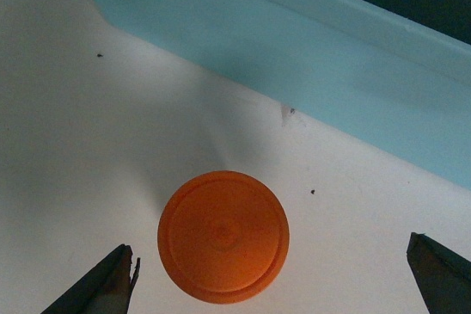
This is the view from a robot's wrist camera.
How much distance separates the camera from the orange cylinder near (222,236), in cm?
About 11.7 centimetres
Set the gripper width for the orange cylinder near (222,236): how wide is it, in cm?
About 4.5 centimetres
